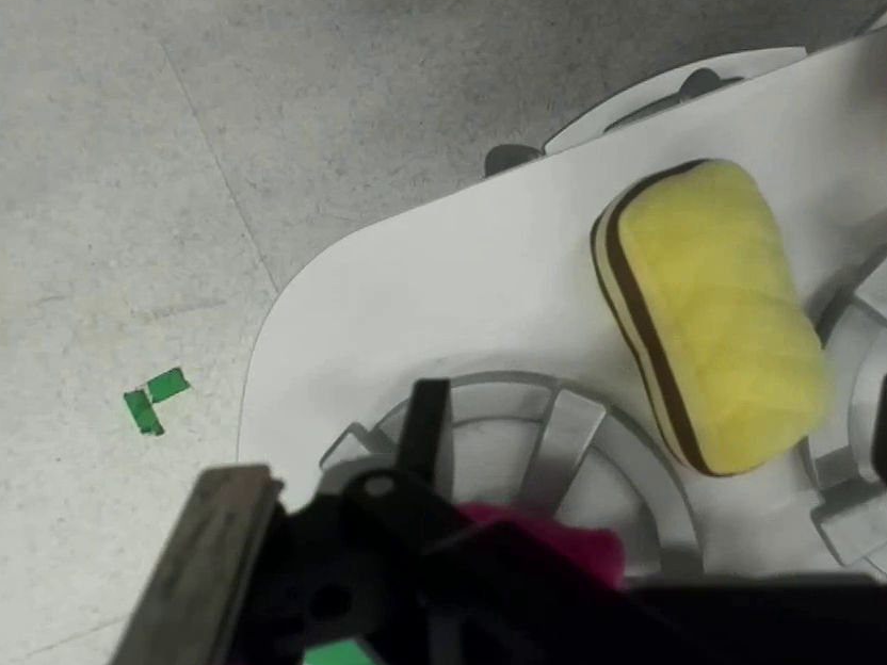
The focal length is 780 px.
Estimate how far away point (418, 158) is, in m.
0.72
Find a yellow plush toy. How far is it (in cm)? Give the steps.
Pixel: (691, 264)
Endpoints: (656, 176), (772, 456)
Apparent span = √((772 - 656)² + (456 - 176)²) = 303 px
Actual span ≈ 8.4 cm
Depth = focal length × actual span / apparent span = 780 × 8.4 / 303 = 21.6 cm
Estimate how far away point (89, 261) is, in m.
0.78
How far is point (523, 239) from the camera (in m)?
0.27
